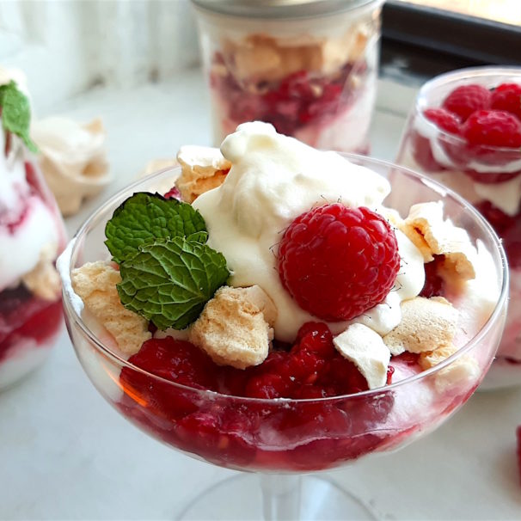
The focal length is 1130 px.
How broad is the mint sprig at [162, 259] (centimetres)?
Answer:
3.0 centimeters
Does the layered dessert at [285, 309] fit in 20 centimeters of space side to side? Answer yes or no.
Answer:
yes
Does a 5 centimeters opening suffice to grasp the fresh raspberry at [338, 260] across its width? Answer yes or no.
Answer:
yes
